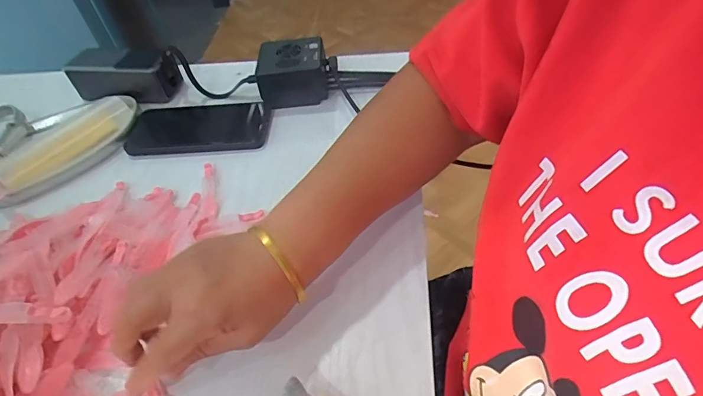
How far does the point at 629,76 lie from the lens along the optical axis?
0.200 meters

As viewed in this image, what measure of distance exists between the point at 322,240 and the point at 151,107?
35.3cm

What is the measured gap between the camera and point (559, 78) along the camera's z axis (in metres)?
0.229

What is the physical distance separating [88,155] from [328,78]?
0.956 ft

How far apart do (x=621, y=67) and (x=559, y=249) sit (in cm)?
9.4

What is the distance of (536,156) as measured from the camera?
10.21 inches

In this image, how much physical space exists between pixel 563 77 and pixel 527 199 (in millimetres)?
77

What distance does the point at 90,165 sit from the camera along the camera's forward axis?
19.00 inches

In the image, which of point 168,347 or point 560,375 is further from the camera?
point 168,347

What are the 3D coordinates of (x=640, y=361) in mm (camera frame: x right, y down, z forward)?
(125, 70, 187)

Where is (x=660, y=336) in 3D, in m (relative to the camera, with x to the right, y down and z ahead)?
(0.133, 0.059, 0.186)

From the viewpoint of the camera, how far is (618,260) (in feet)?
0.684

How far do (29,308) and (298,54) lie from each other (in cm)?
36.7

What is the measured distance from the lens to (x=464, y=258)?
1260mm

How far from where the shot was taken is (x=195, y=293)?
26.8 cm

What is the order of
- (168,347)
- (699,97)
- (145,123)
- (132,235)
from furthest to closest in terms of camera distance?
(145,123), (132,235), (168,347), (699,97)

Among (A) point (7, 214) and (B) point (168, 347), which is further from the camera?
(A) point (7, 214)

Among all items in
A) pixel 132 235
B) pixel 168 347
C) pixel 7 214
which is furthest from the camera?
pixel 7 214

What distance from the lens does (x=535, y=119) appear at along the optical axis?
0.250m

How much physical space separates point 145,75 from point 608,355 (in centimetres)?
53.4

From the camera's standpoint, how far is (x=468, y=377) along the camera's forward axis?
0.911ft

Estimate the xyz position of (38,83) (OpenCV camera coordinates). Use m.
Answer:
(-0.467, -0.172, 0.647)

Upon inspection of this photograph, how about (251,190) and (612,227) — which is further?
(251,190)
